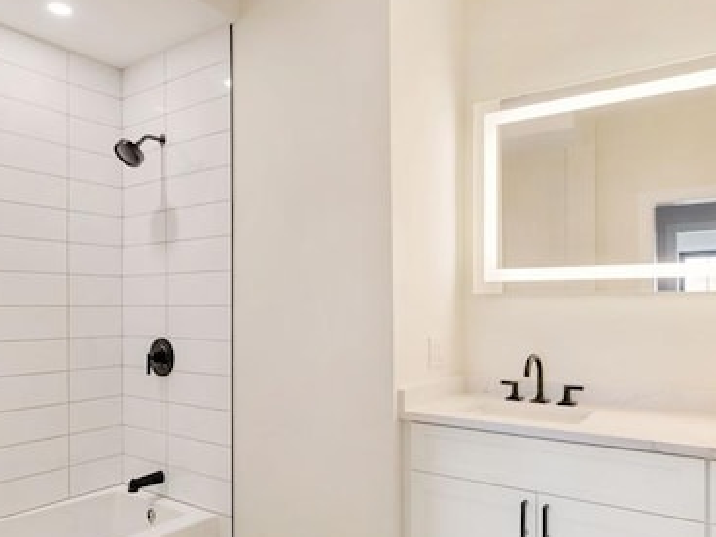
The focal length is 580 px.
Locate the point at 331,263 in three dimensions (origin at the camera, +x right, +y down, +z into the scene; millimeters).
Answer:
(-103, -10, 2234)

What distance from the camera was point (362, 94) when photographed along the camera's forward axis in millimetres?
2201

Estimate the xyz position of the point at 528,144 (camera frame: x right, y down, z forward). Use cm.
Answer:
(69, -49, 243)

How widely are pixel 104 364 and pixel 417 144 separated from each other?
1925 millimetres

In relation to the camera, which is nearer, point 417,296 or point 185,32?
point 417,296

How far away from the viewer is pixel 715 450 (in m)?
1.48

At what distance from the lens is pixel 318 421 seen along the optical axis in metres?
2.22

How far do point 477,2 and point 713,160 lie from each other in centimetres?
118

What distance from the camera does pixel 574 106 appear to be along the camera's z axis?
2.33 m

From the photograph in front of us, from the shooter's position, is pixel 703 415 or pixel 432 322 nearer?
pixel 703 415

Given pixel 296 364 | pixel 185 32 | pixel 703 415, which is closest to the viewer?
pixel 703 415

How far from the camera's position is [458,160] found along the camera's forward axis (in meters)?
2.55

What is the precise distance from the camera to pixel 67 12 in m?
2.52

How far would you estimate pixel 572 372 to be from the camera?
2245 mm

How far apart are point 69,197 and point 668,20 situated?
2.67m

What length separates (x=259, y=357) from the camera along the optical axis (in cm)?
242

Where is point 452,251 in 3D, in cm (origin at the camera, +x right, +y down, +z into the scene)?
(40, -6, 247)

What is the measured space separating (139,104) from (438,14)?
157cm

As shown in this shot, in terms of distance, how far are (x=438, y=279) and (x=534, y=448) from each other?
82cm

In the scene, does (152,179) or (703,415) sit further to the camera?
(152,179)

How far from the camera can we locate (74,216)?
112 inches

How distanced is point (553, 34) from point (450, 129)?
1.74ft

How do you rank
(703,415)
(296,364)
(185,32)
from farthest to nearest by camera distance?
(185,32) → (296,364) → (703,415)
